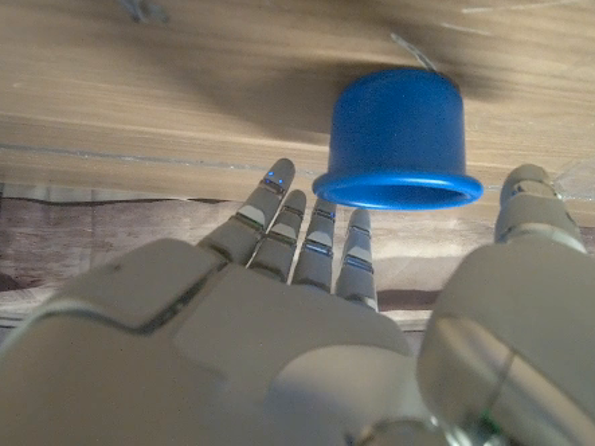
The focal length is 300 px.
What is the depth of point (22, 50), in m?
0.13
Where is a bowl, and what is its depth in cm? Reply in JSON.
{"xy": [398, 139], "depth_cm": 11.1}
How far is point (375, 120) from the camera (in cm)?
11.5
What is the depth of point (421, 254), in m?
0.59
